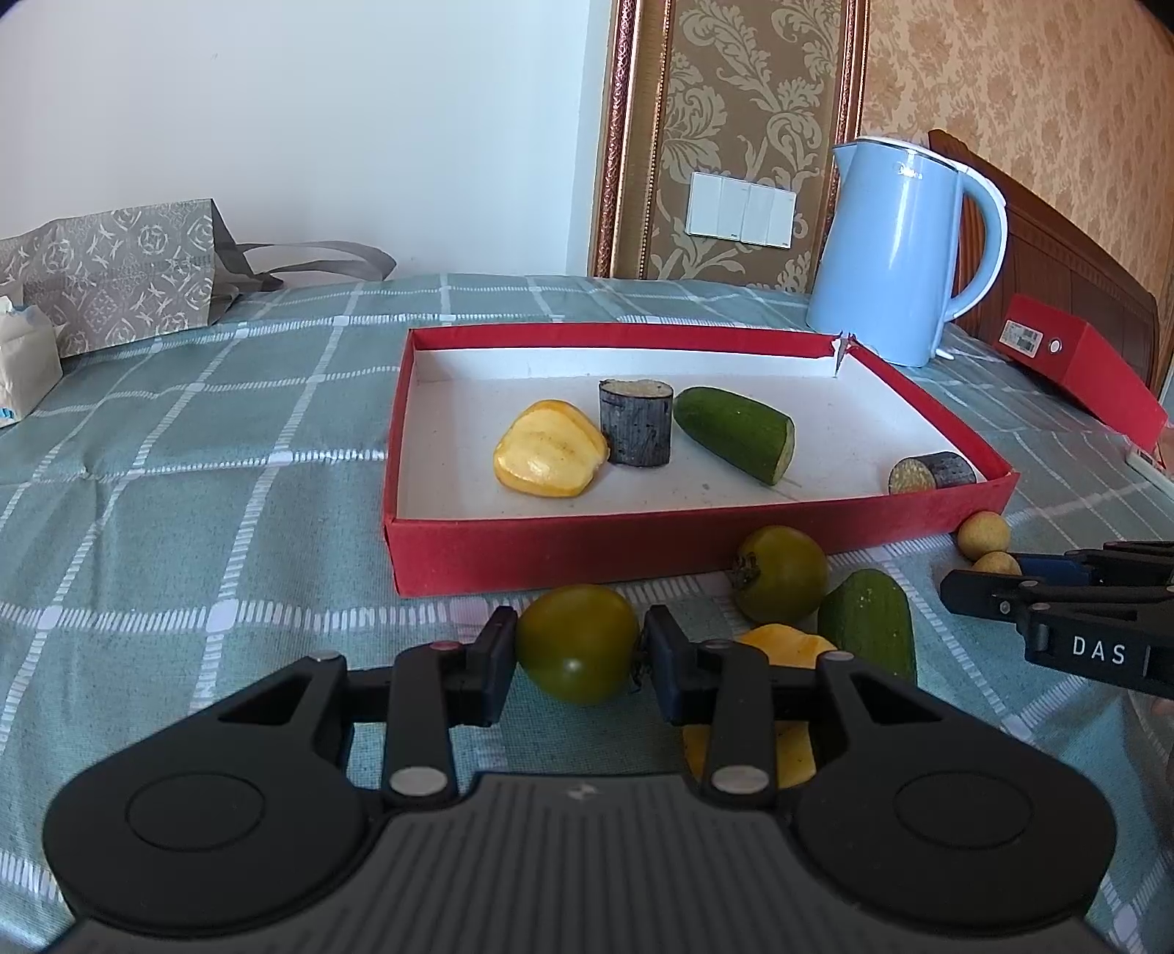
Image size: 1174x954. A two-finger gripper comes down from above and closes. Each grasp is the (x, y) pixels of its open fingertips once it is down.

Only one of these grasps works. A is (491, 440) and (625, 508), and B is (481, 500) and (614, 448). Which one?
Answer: A

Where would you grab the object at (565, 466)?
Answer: [[470, 467], [629, 479]]

